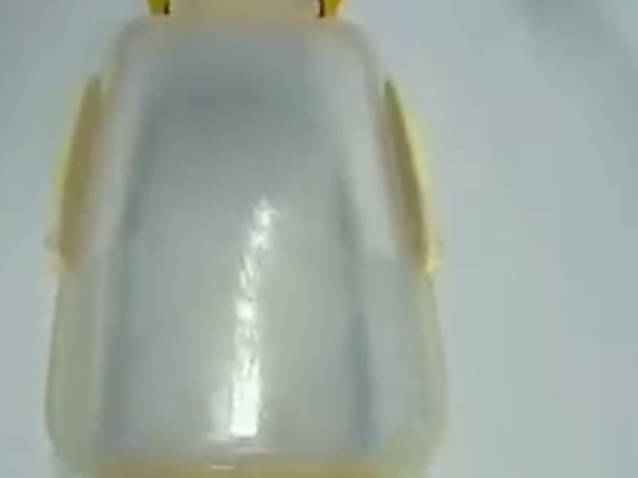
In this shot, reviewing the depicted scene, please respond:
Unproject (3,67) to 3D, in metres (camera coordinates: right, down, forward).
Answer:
(-0.202, -0.120, 0.270)

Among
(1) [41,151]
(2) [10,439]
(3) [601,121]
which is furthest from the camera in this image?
(3) [601,121]

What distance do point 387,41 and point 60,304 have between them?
270mm

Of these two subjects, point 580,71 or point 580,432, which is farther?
point 580,71

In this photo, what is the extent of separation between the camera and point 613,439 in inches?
8.40

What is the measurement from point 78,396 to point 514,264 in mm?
218

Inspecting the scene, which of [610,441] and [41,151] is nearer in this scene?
[610,441]

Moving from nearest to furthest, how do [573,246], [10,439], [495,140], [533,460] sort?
[10,439]
[533,460]
[573,246]
[495,140]

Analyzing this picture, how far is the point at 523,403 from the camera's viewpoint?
21.5 cm

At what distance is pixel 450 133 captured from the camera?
0.965 ft

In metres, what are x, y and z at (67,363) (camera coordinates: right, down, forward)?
(-0.101, 0.050, 0.179)

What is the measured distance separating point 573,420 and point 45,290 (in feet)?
0.854

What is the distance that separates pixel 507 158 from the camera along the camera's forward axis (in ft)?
0.962

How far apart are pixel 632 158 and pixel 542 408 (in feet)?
0.739

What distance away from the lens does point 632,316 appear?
254 millimetres

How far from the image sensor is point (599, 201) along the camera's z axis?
294 mm

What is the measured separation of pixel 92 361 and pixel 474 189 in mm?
215

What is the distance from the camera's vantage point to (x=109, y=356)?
0.174 m

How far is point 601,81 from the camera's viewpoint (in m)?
0.376

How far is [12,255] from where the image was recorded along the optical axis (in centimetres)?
20.7

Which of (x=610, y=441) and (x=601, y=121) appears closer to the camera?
(x=610, y=441)

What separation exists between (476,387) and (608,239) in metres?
0.145

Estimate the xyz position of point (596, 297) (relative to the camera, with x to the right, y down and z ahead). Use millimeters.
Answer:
(160, 30, 254)
